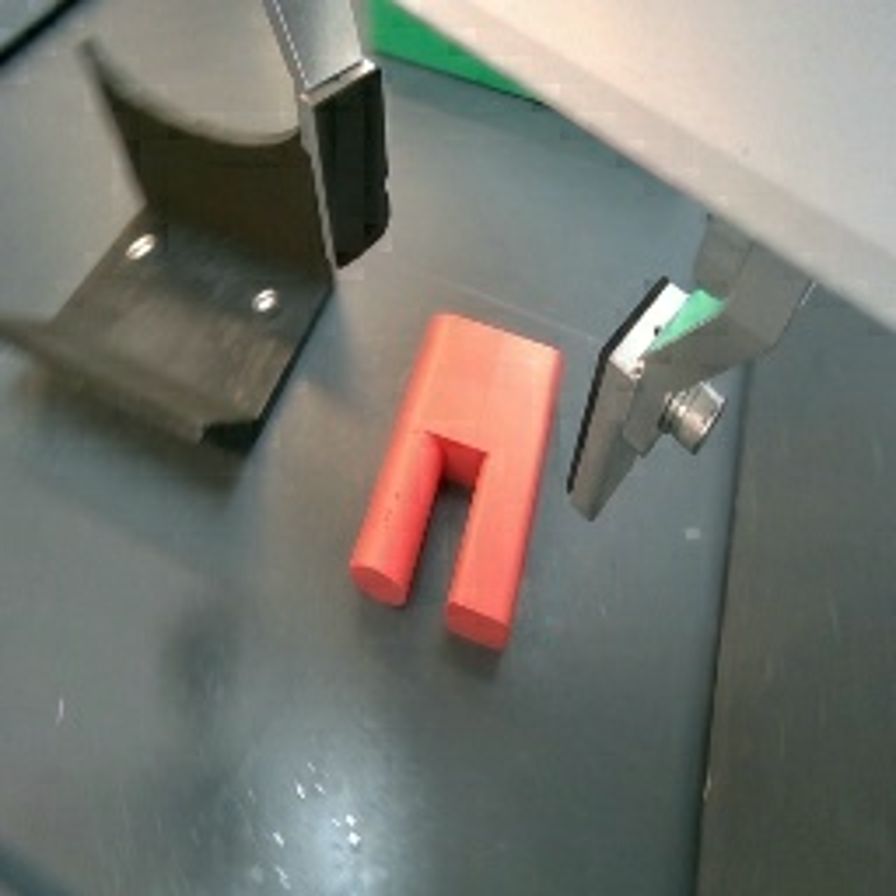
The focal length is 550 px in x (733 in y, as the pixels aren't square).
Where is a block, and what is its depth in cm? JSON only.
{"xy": [477, 407], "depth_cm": 23.0}
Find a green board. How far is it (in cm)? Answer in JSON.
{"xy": [397, 33], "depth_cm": 37.3}
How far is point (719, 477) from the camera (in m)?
0.245
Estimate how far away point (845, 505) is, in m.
0.196
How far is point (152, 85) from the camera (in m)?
0.366
